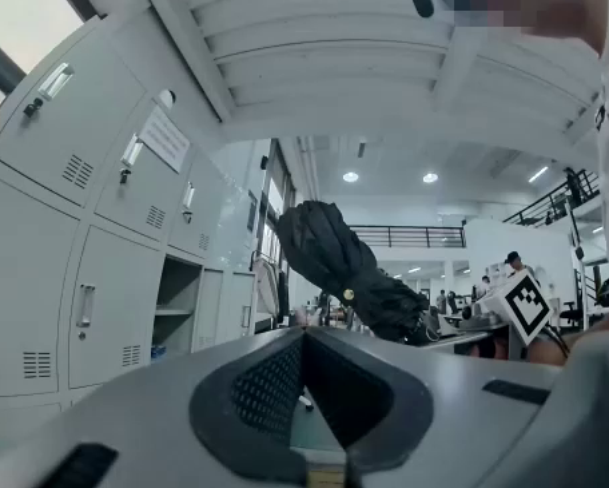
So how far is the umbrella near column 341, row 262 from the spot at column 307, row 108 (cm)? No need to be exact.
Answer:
I'd say 176 cm.
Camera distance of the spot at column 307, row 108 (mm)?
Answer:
The depth is 1543 mm.
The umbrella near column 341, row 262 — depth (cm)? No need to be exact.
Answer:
The depth is 25 cm.
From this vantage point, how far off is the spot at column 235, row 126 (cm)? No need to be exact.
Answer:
160 cm.
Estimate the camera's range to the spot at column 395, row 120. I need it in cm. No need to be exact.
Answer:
The camera is 143 cm from the spot at column 395, row 120.
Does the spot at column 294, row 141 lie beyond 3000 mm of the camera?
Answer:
yes
